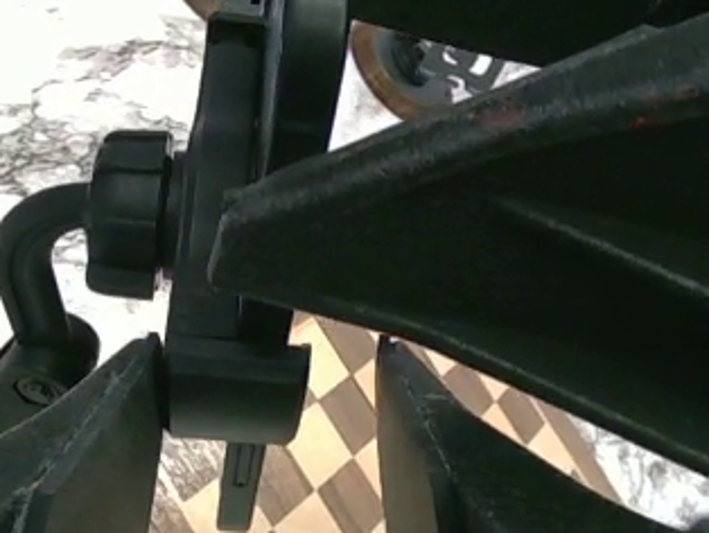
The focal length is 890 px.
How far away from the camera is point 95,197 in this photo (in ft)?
0.500

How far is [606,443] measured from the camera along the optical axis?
0.602m

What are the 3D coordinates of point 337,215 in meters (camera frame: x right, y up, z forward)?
(-0.002, 0.006, 0.104)

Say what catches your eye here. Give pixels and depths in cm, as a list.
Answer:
- phone stand (238,391): 13.7 cm

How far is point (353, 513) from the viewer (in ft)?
1.301

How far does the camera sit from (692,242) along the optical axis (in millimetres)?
104

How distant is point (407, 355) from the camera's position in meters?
0.137

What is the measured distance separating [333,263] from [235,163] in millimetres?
40

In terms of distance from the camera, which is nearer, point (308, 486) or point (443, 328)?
point (443, 328)

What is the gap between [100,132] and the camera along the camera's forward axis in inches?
16.86

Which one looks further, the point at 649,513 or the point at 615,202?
the point at 649,513

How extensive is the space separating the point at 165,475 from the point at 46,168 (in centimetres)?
15.4

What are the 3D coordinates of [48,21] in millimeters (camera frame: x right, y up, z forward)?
(-155, 124, 437)

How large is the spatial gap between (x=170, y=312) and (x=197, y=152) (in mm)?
27

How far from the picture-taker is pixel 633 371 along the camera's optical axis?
0.379 ft

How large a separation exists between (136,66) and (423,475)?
16.28 inches

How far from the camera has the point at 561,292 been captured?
11.1cm

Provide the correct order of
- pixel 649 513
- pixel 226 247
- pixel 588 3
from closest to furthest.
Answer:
1. pixel 226 247
2. pixel 588 3
3. pixel 649 513
